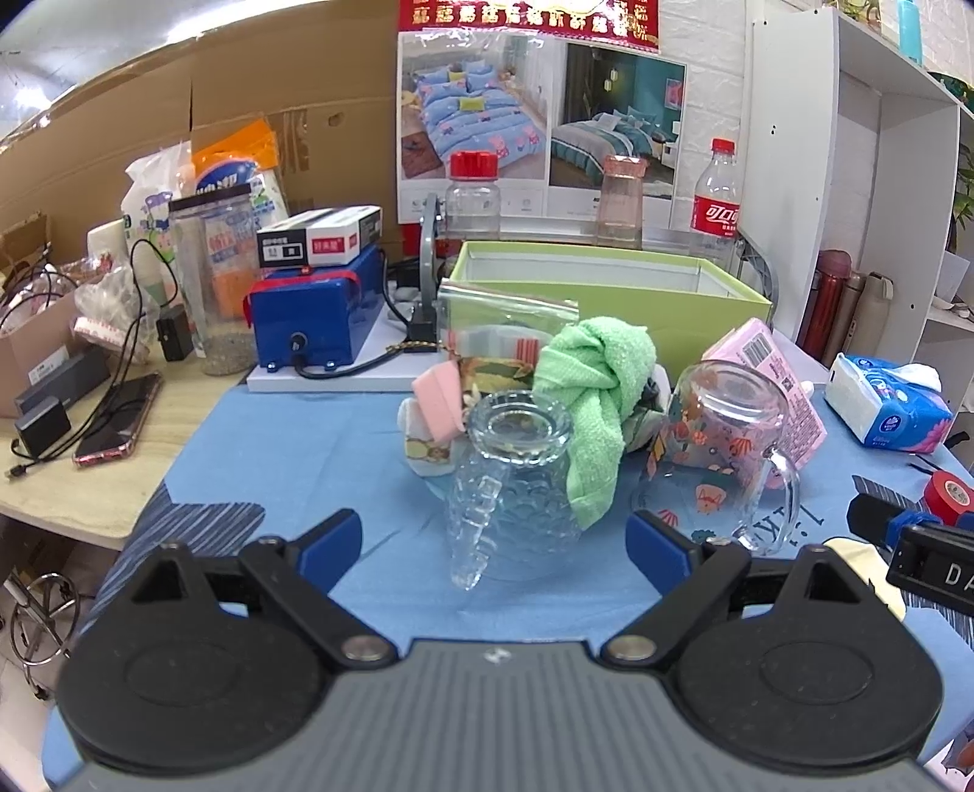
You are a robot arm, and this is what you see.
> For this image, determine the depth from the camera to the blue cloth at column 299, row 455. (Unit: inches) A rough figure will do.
13 inches
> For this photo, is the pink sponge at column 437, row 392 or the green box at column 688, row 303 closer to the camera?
The pink sponge
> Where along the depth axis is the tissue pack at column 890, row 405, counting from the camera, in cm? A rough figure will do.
31 centimetres
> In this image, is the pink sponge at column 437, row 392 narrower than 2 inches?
Yes
